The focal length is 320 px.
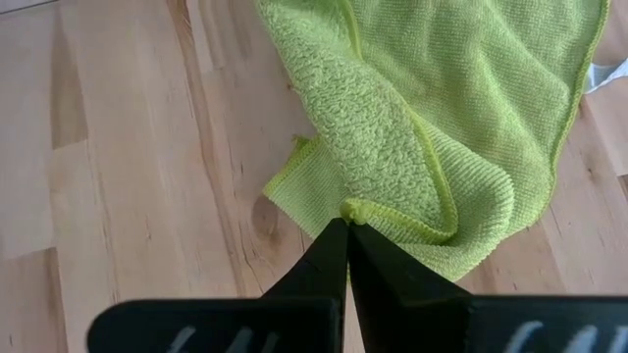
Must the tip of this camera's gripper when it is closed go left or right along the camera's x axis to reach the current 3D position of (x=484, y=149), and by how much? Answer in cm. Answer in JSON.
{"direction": "right", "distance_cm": 7.9}

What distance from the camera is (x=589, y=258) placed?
0.551ft

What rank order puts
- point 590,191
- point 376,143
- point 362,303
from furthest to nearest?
point 590,191, point 376,143, point 362,303

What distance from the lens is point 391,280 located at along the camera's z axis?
0.063 meters

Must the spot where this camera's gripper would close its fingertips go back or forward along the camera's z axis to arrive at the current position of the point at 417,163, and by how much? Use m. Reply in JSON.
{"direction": "forward", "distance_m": 0.028}

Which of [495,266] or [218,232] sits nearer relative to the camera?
[495,266]

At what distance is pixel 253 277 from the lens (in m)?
0.197

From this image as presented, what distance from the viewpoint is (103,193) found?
222 millimetres

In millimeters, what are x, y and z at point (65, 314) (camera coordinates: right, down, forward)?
(-173, 94, 216)

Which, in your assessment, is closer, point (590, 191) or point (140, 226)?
point (590, 191)

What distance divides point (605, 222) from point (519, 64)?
0.318ft

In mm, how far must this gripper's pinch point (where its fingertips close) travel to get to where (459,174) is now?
61

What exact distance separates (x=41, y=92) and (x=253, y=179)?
0.614 ft

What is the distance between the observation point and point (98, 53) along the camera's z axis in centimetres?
23.7

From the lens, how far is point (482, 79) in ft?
0.564

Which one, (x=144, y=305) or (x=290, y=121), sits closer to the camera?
(x=144, y=305)

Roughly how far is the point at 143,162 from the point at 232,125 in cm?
6.9

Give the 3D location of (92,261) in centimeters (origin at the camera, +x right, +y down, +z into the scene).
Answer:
(-15.5, 5.8, 21.7)

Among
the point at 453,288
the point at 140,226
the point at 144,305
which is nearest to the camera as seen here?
the point at 144,305

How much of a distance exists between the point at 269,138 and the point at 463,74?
121mm

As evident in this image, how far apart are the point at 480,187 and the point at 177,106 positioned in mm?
195

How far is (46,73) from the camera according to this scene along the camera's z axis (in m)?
0.243

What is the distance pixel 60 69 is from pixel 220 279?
20.5cm

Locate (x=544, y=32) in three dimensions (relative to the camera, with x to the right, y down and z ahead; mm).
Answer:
(129, -82, 179)

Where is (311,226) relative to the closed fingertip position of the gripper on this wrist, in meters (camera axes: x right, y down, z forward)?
(-0.014, 0.009, 0.071)

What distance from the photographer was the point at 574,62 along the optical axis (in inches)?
6.93

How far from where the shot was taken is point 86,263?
218mm
